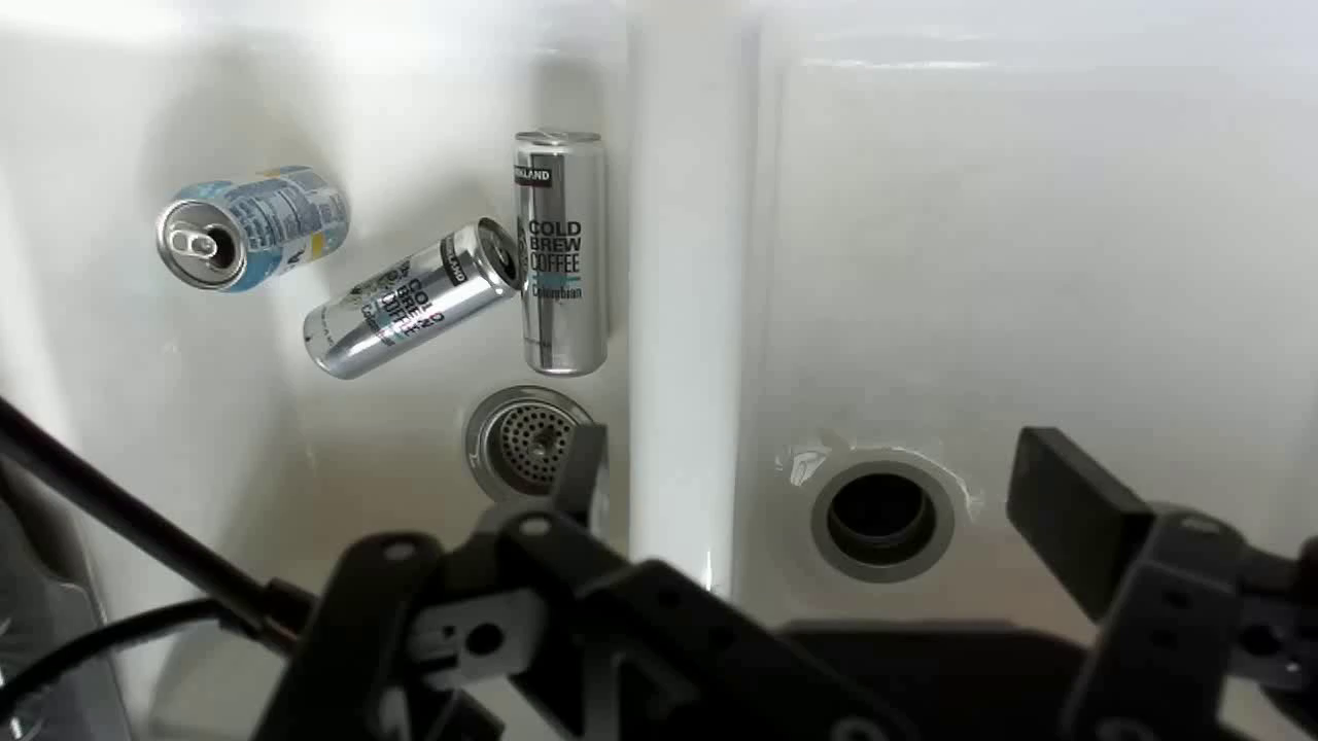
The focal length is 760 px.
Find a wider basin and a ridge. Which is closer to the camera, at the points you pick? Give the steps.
Wider basin: at (1030, 256), depth ~ 54.0 cm
Ridge: at (686, 309), depth ~ 33.0 cm
Compare the depths: 33.0 < 54.0
Closer to the camera: ridge
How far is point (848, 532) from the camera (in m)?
0.651
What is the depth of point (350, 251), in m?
0.551
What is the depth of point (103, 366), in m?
0.435
